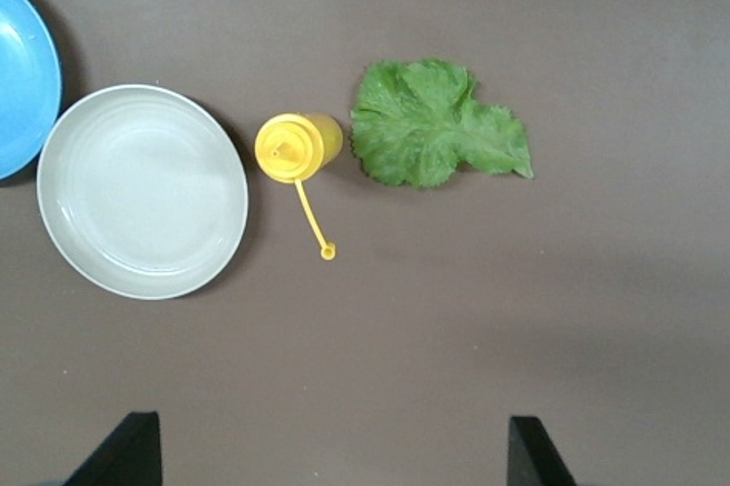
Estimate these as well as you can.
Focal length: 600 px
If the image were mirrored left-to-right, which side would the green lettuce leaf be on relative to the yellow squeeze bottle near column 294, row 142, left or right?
left
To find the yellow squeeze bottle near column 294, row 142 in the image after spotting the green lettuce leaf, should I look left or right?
left
